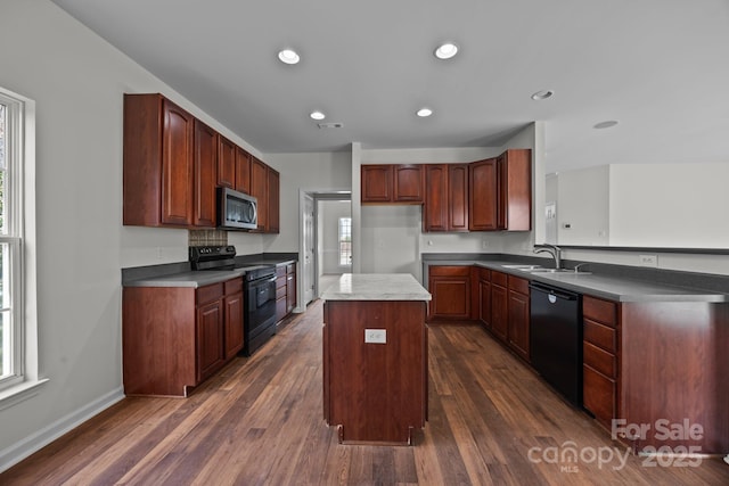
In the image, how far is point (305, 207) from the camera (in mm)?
5133

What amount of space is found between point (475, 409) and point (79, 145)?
324 centimetres

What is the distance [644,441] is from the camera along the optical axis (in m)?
1.69

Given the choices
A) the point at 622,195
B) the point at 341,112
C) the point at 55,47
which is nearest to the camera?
the point at 55,47

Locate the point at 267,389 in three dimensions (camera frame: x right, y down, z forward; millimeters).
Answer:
(-790, 1192, 2402)

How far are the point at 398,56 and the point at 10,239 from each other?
2698 mm

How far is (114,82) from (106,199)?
892mm

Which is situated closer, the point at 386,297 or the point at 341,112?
the point at 386,297

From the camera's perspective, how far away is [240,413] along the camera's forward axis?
207cm

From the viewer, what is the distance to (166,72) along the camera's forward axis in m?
2.51

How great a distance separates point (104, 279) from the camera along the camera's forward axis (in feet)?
6.95

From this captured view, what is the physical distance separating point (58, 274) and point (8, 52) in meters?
1.24

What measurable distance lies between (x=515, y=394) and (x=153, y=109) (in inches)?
140

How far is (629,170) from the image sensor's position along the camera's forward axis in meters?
6.05

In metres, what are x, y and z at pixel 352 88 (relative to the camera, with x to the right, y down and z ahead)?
(-0.11, -1.44, 2.76)

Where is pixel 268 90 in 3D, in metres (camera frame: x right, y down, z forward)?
(-0.91, -1.44, 2.79)

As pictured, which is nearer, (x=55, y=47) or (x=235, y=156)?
(x=55, y=47)

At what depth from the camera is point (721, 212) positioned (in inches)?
222

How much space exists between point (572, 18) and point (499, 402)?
8.68 feet

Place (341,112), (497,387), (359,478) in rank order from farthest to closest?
(341,112), (497,387), (359,478)

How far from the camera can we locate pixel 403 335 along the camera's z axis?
1743mm

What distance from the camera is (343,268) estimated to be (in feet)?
32.1
